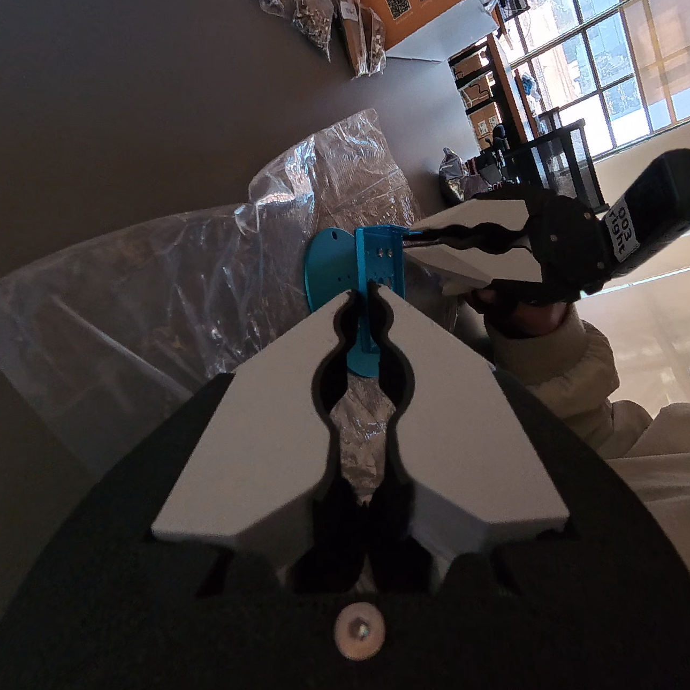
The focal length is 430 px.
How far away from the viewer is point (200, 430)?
0.274 feet

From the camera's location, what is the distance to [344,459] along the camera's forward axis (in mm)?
184

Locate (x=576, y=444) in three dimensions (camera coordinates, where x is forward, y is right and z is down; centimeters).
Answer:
(7.7, 4.3, 1.8)

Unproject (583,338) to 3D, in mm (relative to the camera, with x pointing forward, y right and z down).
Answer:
(340, 196, -6)

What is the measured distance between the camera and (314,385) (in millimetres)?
92

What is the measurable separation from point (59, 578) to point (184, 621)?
0.071 ft

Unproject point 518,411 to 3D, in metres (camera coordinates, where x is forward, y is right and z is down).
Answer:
(0.084, 0.035, 0.013)

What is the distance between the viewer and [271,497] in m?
0.070

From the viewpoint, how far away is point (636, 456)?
31.2 cm

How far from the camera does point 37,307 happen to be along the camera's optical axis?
82 millimetres

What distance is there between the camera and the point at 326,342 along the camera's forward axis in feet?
0.347

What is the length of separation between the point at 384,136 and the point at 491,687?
1.131ft

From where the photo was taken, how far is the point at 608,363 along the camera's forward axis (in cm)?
36.1

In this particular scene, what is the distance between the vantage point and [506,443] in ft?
0.254
